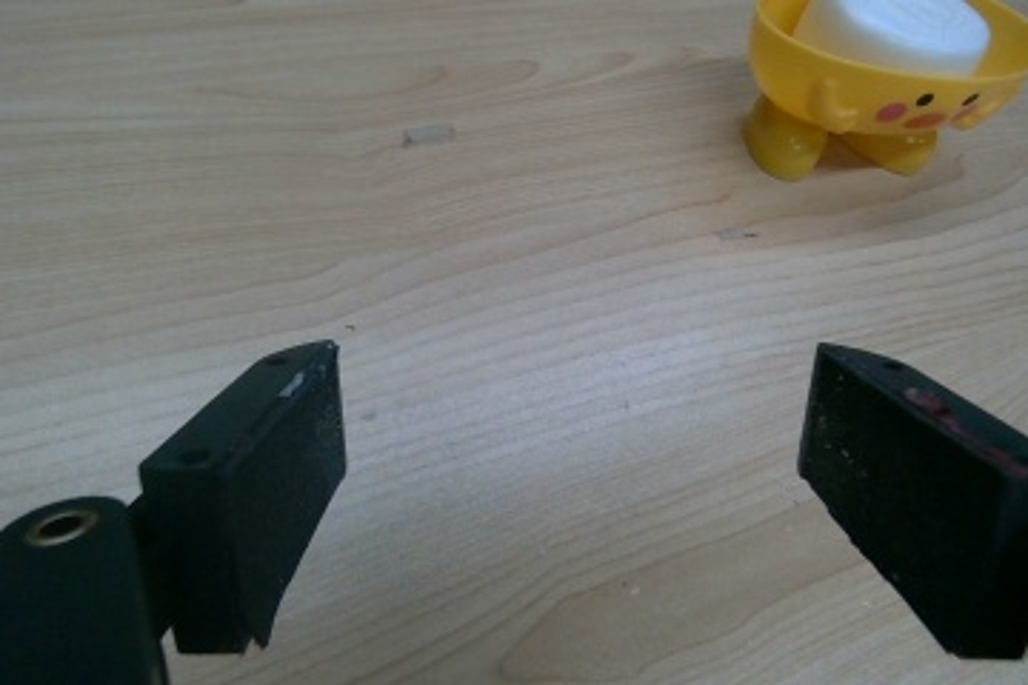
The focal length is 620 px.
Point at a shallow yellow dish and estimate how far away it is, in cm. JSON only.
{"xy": [886, 107], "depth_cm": 22.6}
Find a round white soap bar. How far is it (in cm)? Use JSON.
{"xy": [923, 35], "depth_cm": 21.8}
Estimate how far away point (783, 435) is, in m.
0.195
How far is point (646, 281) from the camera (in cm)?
22.0
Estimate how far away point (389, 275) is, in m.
0.204
